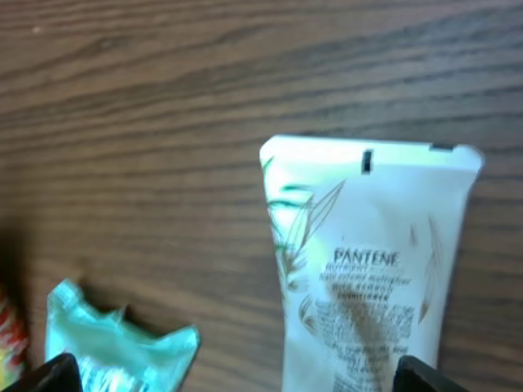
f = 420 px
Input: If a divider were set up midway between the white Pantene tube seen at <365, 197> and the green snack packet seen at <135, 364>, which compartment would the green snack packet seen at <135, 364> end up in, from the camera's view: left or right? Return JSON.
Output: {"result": "left"}
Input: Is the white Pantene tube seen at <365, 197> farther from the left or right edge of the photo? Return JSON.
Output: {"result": "left"}
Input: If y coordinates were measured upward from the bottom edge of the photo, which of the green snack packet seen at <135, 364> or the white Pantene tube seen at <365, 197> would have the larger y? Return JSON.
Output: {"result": "the white Pantene tube"}
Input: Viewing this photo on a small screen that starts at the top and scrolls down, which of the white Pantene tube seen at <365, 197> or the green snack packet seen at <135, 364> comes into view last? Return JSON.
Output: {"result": "the green snack packet"}
